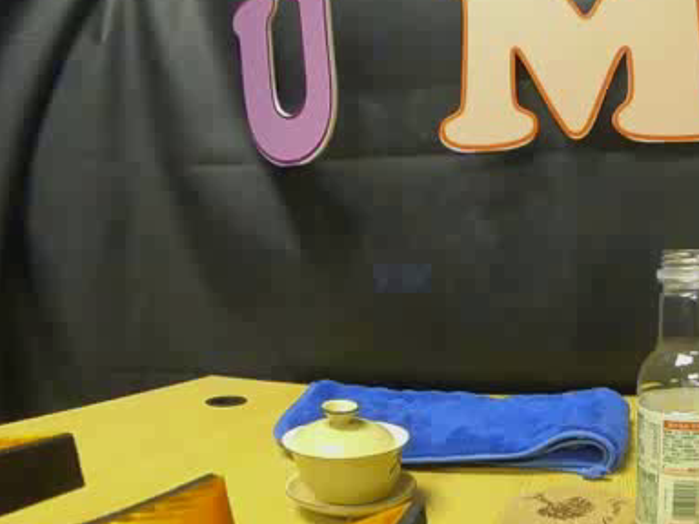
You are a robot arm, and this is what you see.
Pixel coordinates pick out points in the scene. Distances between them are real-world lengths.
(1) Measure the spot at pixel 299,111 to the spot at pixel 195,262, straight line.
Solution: Around 12.3in.
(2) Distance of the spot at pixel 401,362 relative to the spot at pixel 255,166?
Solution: Around 15.3in.
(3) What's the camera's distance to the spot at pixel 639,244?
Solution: Around 25.3in.
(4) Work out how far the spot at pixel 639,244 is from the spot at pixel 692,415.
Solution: Around 17.6in.
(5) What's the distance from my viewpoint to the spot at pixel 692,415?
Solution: Around 9.9in.
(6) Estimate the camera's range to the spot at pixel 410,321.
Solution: Around 31.1in.
